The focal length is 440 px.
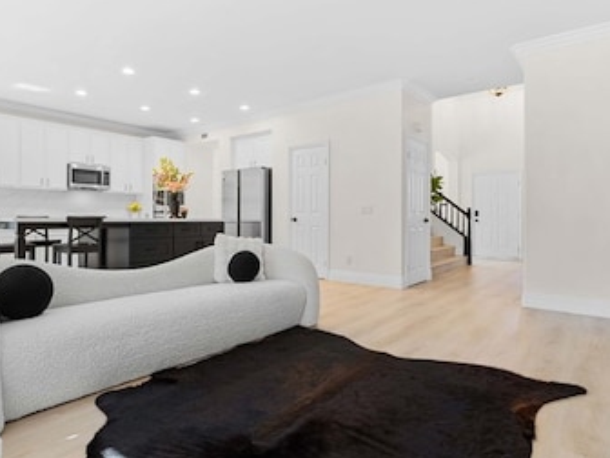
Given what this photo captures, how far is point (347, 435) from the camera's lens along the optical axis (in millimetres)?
1903

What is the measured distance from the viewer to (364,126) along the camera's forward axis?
606 cm

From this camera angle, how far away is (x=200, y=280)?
10.7ft

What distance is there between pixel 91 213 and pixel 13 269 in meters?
5.55

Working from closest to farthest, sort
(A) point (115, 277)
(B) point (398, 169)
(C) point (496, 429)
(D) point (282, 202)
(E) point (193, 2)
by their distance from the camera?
1. (C) point (496, 429)
2. (A) point (115, 277)
3. (E) point (193, 2)
4. (B) point (398, 169)
5. (D) point (282, 202)

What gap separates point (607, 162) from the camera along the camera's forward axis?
4415 millimetres

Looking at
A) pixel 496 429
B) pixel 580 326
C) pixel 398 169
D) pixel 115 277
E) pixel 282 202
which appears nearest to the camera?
pixel 496 429

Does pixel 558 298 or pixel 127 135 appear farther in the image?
pixel 127 135

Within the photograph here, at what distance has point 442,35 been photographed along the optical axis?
4.32 m

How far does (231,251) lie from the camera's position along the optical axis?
11.0ft

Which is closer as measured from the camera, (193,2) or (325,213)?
(193,2)

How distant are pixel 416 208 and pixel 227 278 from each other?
145 inches

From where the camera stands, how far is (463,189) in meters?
10.1

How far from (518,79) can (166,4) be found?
4372 millimetres

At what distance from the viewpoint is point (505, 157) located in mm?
9683

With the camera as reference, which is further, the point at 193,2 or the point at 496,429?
the point at 193,2

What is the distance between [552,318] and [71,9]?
4.93 metres

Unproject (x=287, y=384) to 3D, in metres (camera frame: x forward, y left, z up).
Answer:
(2.37, 0.12, -0.82)

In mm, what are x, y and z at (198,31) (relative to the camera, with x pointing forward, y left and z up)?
(3897, 1012, 1833)

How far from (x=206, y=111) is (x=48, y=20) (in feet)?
11.3

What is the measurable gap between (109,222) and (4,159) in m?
2.49

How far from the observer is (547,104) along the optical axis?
4676 millimetres

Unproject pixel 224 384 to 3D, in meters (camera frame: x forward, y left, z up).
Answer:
(2.31, 0.45, -0.82)
